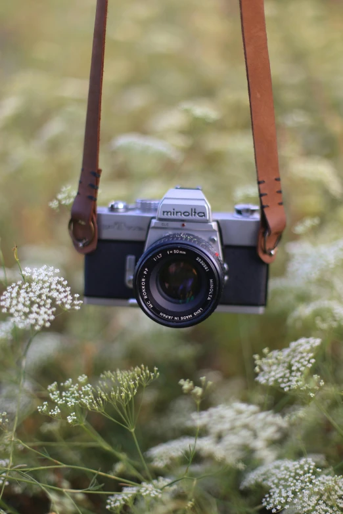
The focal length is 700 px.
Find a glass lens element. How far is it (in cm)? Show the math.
Position in the image: (179, 281)
Edge pixels: (164, 264), (194, 297)
Apparent size = √((194 - 164)² + (297 - 264)²) = 45 px
Physical size ≈ 3.3 cm
Distance from the camera = focal length · physical size / apparent size = 700 · 3.3 / 45 = 51.3 cm
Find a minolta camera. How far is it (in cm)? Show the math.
Position in the image: (177, 259)
Edge pixels: (86, 255), (267, 266)
Apparent size = √((267 - 86)² + (266 - 255)²) = 181 px
Physical size ≈ 13.7 cm
Distance from the camera = focal length · physical size / apparent size = 700 · 13.7 / 181 = 53.0 cm
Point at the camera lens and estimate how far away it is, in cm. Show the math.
Position in the image: (179, 280)
Edge pixels: (160, 323), (198, 237)
Apparent size = √((198 - 160)² + (323 - 237)²) = 94 px
Physical size ≈ 6.7 cm
Distance from the camera = focal length · physical size / apparent size = 700 · 6.7 / 94 = 49.9 cm
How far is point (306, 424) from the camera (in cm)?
55.0
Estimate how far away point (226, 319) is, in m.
0.696
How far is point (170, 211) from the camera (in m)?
0.527
